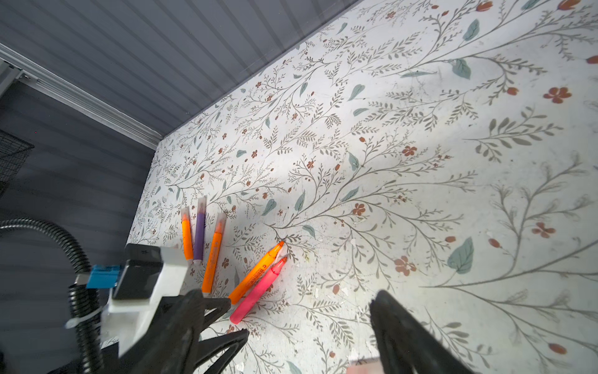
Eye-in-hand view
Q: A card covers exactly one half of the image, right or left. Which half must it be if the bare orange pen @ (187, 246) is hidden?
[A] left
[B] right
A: [A]
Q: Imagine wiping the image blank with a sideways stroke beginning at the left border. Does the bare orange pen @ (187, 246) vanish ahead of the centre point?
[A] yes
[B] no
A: [A]
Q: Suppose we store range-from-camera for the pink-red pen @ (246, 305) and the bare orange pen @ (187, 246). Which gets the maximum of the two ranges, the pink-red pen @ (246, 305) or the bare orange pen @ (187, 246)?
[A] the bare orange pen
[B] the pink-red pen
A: [A]
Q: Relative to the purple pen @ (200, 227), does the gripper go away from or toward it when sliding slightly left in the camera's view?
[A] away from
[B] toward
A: [B]
